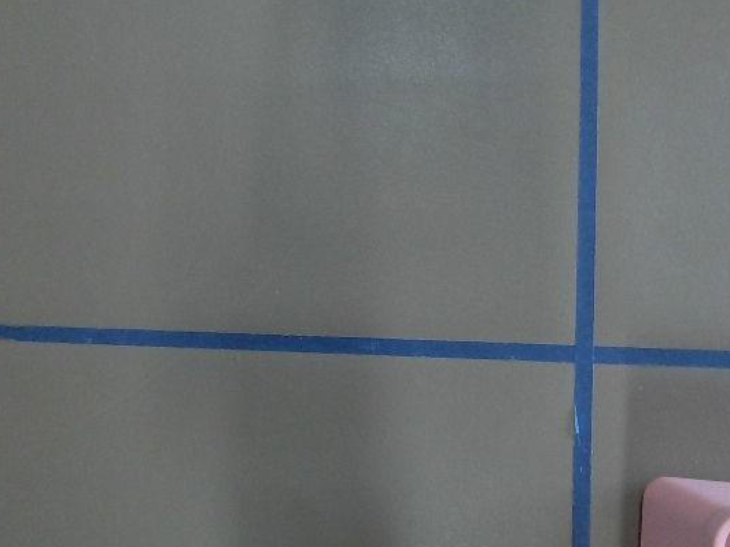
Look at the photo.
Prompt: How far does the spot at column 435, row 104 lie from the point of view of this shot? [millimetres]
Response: 375

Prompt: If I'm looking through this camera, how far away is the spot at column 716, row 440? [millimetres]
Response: 351

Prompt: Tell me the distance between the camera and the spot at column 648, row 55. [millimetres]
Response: 369

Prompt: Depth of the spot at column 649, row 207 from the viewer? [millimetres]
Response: 363

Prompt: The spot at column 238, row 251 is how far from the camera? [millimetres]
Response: 376

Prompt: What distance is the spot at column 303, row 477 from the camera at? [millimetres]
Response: 363

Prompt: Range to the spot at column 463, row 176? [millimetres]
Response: 371

